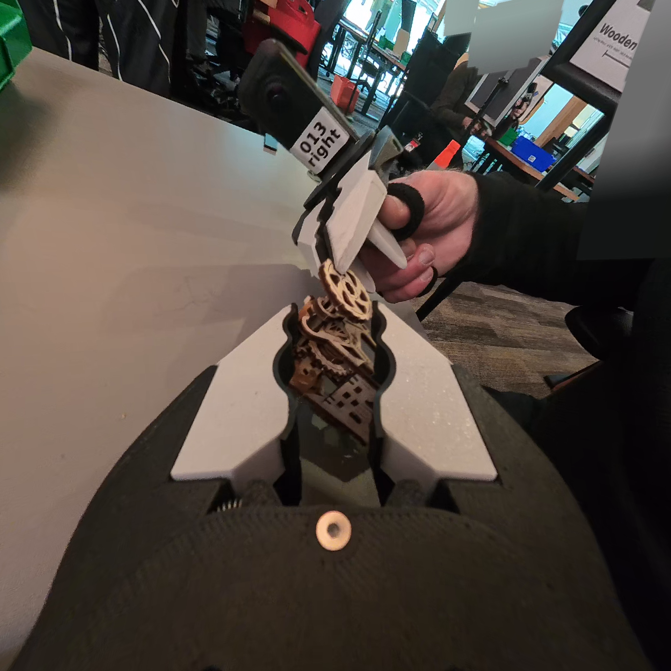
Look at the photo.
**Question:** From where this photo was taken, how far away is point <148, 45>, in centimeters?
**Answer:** 87 centimeters

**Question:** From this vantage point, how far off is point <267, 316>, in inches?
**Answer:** 9 inches

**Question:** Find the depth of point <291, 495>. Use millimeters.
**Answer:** 150 millimeters

